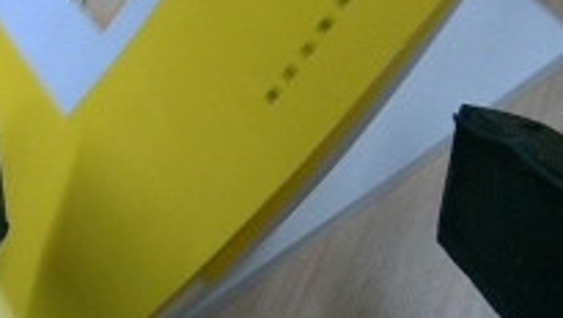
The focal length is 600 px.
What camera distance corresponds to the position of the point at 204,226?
9.7 centimetres

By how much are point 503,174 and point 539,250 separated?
1.0cm

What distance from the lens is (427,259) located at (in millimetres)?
132

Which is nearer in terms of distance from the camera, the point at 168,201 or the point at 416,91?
the point at 168,201

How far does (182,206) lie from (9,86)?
2.09 inches

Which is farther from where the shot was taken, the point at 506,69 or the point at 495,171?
the point at 506,69

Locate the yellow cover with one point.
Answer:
(179, 102)

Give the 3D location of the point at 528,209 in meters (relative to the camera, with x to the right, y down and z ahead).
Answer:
(0.030, 0.006, 0.079)

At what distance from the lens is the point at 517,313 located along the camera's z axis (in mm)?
84

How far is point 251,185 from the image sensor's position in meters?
0.09

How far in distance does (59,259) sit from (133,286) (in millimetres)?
18

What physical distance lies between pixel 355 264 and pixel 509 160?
0.06 metres

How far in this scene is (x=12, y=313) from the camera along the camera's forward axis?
0.11m

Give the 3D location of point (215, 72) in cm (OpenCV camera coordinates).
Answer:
(-1.1, -1.5, 10.0)

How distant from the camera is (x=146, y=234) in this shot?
0.333 ft

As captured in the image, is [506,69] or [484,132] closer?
[484,132]

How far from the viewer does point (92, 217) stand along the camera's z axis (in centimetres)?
10.7

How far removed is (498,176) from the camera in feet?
0.27
